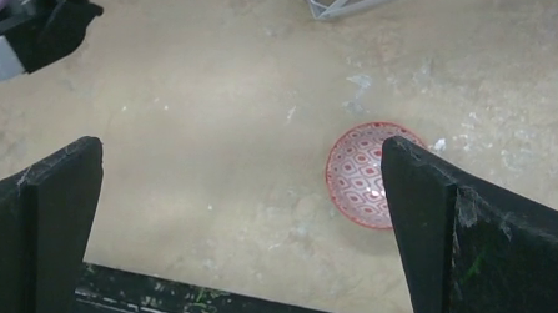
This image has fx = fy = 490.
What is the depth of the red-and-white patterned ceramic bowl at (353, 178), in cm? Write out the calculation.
Real size ≈ 11.5 cm
Edge pixels: (349, 219), (387, 123)
Apparent size = sqrt((387 - 349)^2 + (219 - 123)^2) = 103 px
Depth = focal length * real size / apparent size = 490 * 11.5 / 103 = 54.7 cm
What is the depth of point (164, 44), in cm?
75.9
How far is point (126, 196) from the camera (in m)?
0.69
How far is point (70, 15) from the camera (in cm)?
40.7
